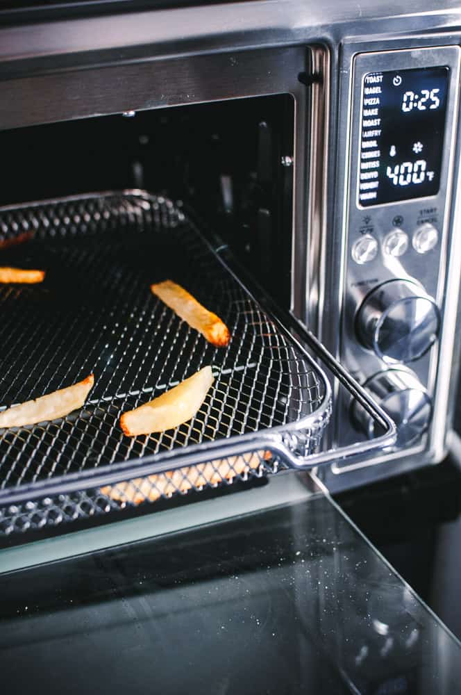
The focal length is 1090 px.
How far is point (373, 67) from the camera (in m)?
0.52
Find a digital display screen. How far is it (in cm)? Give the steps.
Pixel: (401, 134)
Edge pixels: (389, 202), (416, 69)
Apparent size = sqrt((416 - 389)^2 + (202 - 69)^2) = 136 px
Real size: about 6.7 cm
Depth = focal length * real size / apparent size = 1090 * 6.7 / 136 = 53.7 cm
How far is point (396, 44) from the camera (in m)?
0.52
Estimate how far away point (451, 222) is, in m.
0.57
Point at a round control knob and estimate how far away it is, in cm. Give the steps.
Pixel: (398, 321)
Edge pixels: (357, 334), (437, 308)
Apparent size = sqrt((437 - 357)^2 + (334 - 308)^2) = 84 px
Real size: about 4.4 cm
Depth = focal length * real size / apparent size = 1090 * 4.4 / 84 = 57.1 cm
